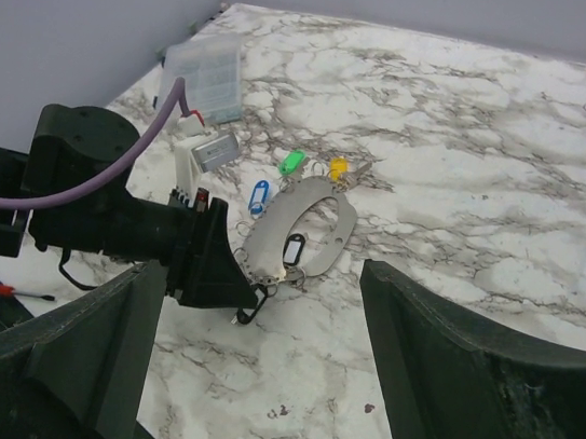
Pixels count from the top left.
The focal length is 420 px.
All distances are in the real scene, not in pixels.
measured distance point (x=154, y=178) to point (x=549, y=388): 628 millimeters.
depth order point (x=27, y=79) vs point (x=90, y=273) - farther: Point (x=27, y=79).
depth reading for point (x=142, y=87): 777 millimeters.
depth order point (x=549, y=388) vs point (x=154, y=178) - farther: Point (x=154, y=178).
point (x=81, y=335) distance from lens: 88 millimeters.
